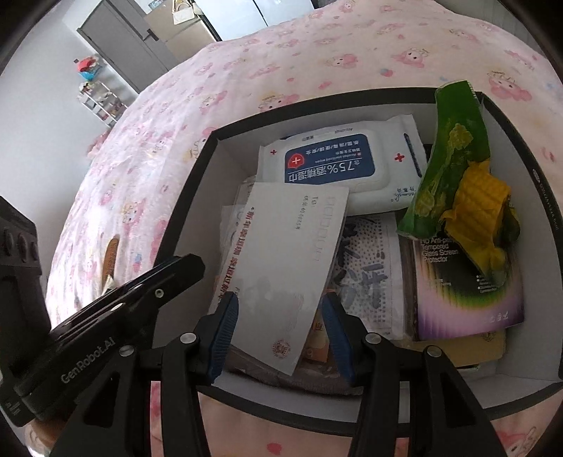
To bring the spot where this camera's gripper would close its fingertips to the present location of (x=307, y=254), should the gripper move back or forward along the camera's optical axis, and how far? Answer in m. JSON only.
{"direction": "forward", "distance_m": 0.020}

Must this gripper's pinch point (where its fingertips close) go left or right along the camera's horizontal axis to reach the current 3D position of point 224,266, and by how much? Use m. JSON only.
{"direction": "left", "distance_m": 0.048}

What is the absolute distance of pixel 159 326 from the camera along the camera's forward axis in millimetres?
143

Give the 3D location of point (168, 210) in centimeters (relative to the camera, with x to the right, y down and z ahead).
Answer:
(-18.3, -5.1, 32.3)

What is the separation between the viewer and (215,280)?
0.191m

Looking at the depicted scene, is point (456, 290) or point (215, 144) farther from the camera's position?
point (215, 144)

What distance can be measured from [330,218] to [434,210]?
7.5cm

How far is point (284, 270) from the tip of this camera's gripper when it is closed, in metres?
0.029

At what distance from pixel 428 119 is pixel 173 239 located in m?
0.259

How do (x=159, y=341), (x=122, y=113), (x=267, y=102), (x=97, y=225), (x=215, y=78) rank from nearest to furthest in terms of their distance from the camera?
(x=159, y=341) → (x=267, y=102) → (x=97, y=225) → (x=215, y=78) → (x=122, y=113)

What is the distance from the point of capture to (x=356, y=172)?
0.495ft

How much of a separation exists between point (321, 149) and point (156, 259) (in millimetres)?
165

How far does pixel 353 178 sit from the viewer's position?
0.496 ft

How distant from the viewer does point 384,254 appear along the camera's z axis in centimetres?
15.1

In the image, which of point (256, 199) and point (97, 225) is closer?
point (256, 199)

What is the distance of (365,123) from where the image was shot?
0.161 metres

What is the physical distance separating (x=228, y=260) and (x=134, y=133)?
31.64 inches

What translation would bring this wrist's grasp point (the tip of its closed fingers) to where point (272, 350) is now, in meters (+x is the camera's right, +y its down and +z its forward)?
(-0.005, 0.040, 0.008)

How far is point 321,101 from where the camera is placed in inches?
6.54

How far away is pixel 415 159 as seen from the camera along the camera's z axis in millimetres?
135

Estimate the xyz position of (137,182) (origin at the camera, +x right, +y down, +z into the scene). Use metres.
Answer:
(-0.334, -0.137, 0.419)

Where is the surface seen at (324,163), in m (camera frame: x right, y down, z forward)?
(0.037, -0.062, 0.164)

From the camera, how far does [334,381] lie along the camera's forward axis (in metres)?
0.113

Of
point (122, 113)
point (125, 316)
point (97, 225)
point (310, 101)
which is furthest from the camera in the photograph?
point (122, 113)

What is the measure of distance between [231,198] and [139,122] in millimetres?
808

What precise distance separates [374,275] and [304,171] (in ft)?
0.326
